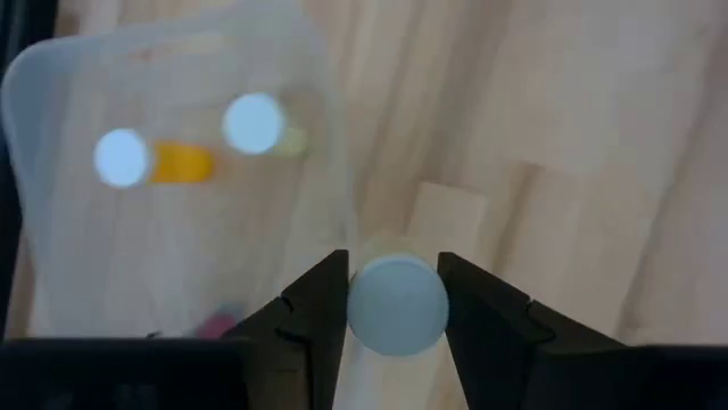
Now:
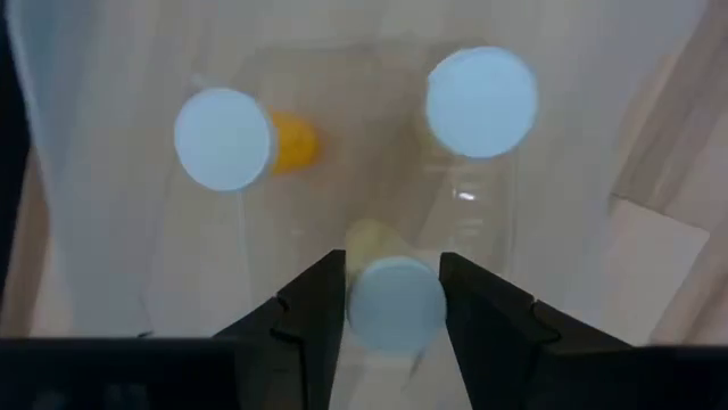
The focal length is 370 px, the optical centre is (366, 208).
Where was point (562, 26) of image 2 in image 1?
[361, 72]
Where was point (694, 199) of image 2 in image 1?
[472, 177]
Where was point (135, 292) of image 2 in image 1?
[98, 282]
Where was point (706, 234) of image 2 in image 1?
[486, 199]
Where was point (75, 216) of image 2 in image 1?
[56, 231]
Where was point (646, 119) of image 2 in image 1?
[428, 125]
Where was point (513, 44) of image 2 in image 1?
[331, 87]
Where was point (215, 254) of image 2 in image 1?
[151, 248]
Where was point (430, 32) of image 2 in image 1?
[277, 85]
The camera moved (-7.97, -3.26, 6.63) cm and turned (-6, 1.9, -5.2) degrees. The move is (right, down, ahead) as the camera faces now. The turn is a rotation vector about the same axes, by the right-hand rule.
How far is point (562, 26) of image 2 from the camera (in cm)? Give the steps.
Same point in image 1: (361, 72)
Lens distortion: small
With the camera's turn undone = (361, 72) rotated by (6, -1.9, 5.2) degrees = (363, 26)
Parallax in x = 363 - 562 = -199 px
Pixels from centre = 363 - 366 = -3 px
Depth = (focal length × move right - pixels from centre × move ahead) / parallax = (370 × (-7.97) - (-3) × 6.63) / (-199) = (-2948.9 - (-19.89)) / (-199) = -2929.01 / (-199) = 14.7 cm
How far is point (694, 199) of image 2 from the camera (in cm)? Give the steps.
Same point in image 1: (472, 177)
Lens distortion: small
With the camera's turn undone = (472, 177) rotated by (6, -1.9, 5.2) degrees = (464, 147)
Parallax in x = 464 - 694 = -230 px
Pixels from centre = 464 - 366 = 98 px
Depth = (focal length × move right - pixels from centre × move ahead) / parallax = (370 × (-7.97) - 98 × 6.63) / (-230) = (-2948.9 - 649.74) / (-230) = -3598.64 / (-230) = 15.6 cm
